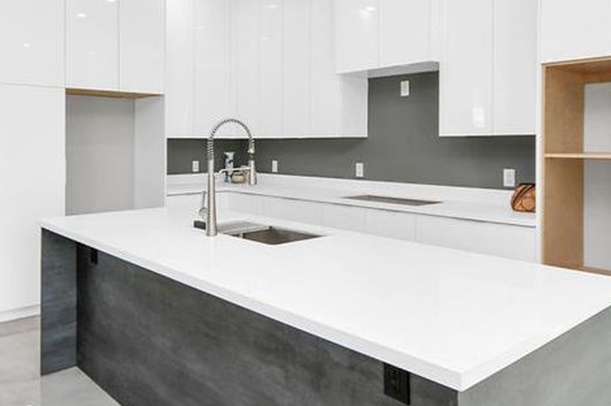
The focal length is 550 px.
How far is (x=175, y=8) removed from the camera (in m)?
4.89

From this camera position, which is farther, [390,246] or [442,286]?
[390,246]

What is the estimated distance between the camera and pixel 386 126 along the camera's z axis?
4615 mm

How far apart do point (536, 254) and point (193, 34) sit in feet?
11.6

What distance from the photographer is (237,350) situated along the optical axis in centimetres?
195

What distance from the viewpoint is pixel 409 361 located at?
116 centimetres

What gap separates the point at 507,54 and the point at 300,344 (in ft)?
7.95

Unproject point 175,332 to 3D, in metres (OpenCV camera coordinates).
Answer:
(-0.53, 0.51, 2.27)

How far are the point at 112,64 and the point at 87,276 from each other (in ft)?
6.61

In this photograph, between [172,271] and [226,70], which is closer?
[172,271]

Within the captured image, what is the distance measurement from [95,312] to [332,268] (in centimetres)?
160

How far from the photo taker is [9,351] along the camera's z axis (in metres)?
3.37

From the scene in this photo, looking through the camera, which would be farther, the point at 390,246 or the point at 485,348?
the point at 390,246

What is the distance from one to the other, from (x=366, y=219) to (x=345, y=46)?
1343 millimetres

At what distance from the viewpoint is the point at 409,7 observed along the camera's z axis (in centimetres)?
372

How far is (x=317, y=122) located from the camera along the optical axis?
15.3 ft

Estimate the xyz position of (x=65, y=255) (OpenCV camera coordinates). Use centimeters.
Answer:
(-130, 28, 298)

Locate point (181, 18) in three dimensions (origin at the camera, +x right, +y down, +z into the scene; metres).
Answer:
(-1.16, -1.72, 4.95)

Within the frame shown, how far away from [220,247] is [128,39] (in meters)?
2.84

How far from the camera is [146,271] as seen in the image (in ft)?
7.94

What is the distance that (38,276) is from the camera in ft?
13.3

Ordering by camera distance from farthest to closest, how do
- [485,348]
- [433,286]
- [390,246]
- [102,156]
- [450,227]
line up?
[102,156]
[450,227]
[390,246]
[433,286]
[485,348]

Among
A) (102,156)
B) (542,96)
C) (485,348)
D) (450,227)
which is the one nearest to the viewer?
(485,348)
